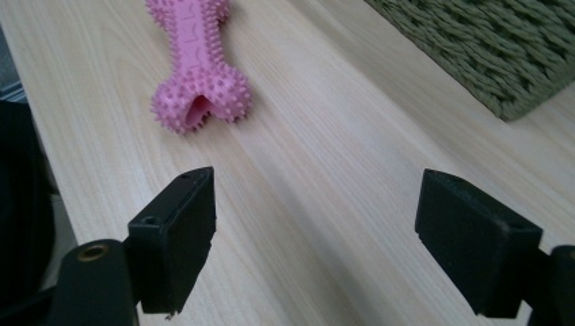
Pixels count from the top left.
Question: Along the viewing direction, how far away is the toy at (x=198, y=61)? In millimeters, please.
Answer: 172

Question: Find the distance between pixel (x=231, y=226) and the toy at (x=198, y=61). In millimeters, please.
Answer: 96

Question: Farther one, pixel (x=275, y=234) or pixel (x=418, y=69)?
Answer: pixel (x=418, y=69)

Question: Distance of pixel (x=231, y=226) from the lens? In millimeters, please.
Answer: 161

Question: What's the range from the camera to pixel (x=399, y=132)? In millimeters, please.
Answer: 173

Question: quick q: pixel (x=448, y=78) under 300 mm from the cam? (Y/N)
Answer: Y

